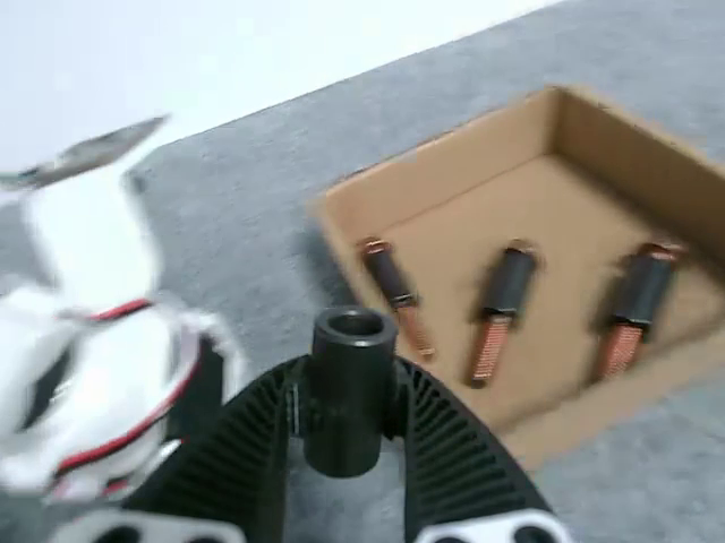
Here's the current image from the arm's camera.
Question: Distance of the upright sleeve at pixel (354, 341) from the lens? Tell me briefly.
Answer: That's 110 mm.

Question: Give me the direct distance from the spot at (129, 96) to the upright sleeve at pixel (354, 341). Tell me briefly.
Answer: It comes to 362 mm.

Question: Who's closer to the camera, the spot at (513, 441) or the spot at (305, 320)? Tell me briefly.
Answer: It looks like the spot at (513, 441) is nearer.

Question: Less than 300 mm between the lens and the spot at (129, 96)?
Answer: No.

